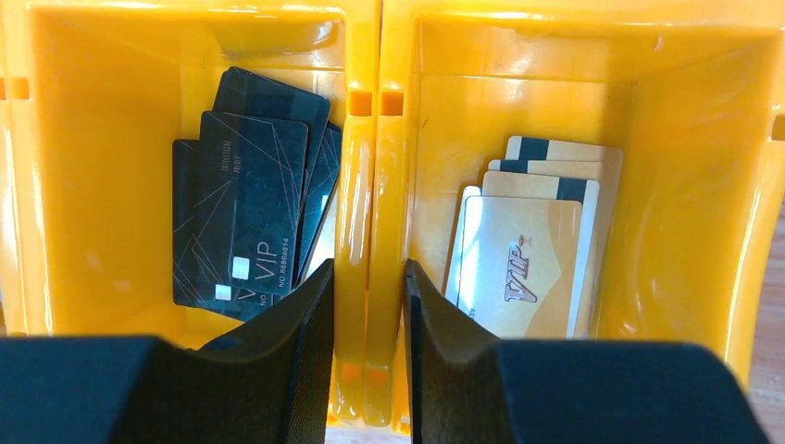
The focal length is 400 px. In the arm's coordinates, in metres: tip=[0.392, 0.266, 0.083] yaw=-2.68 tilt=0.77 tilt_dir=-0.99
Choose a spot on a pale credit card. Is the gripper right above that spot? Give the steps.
Pale credit card: at (518, 240)
Spot straight below the gripper: (372, 271)
Offset right in the image: about 0.063 m
Offset up in the image: about 0.005 m
Image right, in the arm's axes = (cos(yaw), sin(yaw)) = (cos(-2.68), sin(-2.68)) = (-0.895, -0.445)
Image up, in the arm's axes = (-sin(yaw), cos(yaw)) = (0.445, -0.895)
Move = offset right * image right + offset up * image up = 0.063 * (-0.895, -0.445) + 0.005 * (0.445, -0.895) = (-0.054, -0.033) m
New position = tip + move = (0.392, 0.266) + (-0.054, -0.033) = (0.338, 0.233) m
Length of the move = sqrt((-0.054)^2 + (-0.033)^2) = 0.063 m
Lined up (within 0.02 m)? 0.063 >= 0.02, so no
